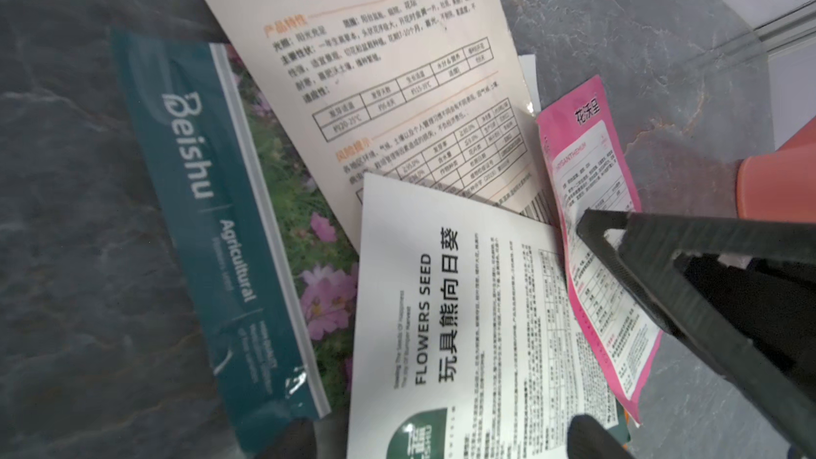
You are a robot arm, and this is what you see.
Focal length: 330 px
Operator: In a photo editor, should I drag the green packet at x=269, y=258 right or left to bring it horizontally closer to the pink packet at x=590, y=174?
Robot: Right.
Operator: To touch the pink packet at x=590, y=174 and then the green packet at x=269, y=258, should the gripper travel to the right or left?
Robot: Left.
